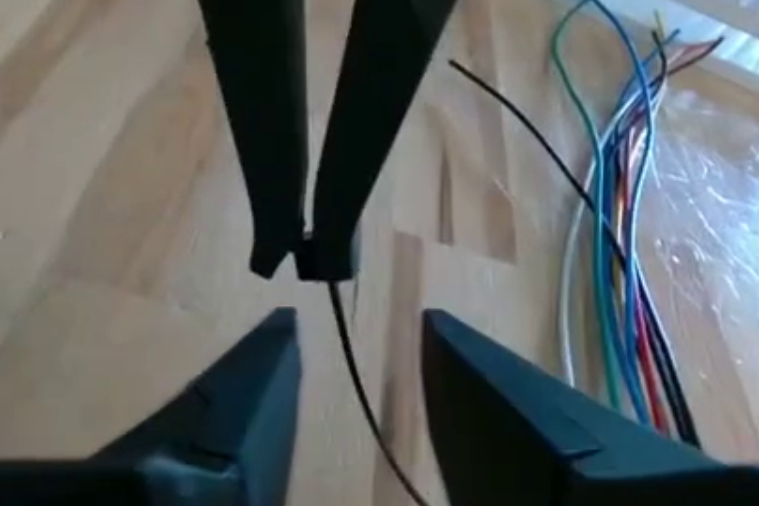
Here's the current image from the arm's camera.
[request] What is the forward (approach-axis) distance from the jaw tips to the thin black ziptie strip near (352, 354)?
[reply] 4 cm forward.
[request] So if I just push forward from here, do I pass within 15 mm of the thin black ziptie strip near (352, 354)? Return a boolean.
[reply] False
